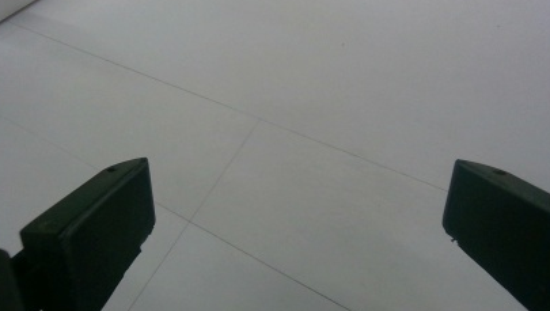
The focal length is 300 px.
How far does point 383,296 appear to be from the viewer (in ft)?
0.531

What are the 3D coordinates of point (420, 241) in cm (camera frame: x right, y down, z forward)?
(8.6, 5.1, 17.6)

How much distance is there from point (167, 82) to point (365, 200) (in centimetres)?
19.2

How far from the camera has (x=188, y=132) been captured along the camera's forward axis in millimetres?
229

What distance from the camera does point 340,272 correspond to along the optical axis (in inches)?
6.69

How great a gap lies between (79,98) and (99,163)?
3.11 inches

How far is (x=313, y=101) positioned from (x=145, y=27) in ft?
0.651

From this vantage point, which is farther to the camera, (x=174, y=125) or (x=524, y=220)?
(x=174, y=125)

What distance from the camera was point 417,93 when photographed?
23.5 cm

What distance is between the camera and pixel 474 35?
0.868 feet

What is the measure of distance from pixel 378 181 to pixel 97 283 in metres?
0.172

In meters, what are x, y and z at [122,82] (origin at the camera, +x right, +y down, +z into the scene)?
(-0.137, -0.066, 0.262)

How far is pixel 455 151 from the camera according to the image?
20.5 cm

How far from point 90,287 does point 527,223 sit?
9.7cm

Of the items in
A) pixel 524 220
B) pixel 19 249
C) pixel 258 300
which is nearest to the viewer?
pixel 524 220

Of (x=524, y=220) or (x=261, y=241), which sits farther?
(x=261, y=241)

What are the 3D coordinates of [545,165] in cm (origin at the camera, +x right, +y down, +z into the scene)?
(17.7, 0.6, 19.5)

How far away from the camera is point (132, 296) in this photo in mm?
169

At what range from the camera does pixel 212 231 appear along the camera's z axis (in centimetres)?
18.7

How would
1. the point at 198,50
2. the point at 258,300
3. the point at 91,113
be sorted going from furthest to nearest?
1. the point at 198,50
2. the point at 91,113
3. the point at 258,300

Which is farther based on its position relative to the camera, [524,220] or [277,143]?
[277,143]

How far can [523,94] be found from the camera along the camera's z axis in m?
0.227

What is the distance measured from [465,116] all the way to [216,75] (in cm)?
20.1
